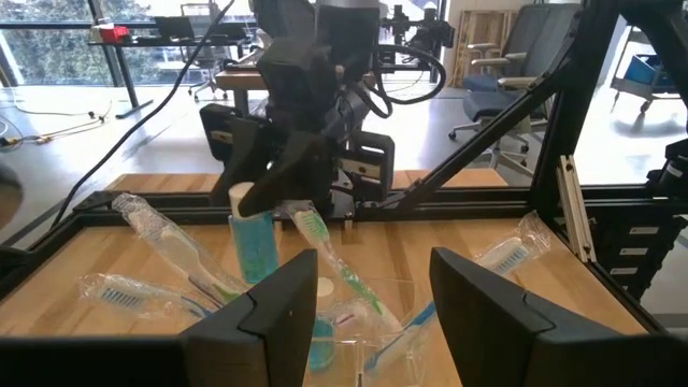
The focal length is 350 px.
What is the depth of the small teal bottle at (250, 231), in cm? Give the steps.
True size ≈ 2.9 cm
Edge pixels: (233, 236), (272, 227)
Size in the image = √((272 - 233)² + (236 - 227)²) = 40 px
Depth = focal length × true size / size in the image = 350 × 2.9 / 40 = 25.4 cm
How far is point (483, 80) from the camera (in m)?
2.526
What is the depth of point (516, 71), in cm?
235.1
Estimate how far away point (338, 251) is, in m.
0.482
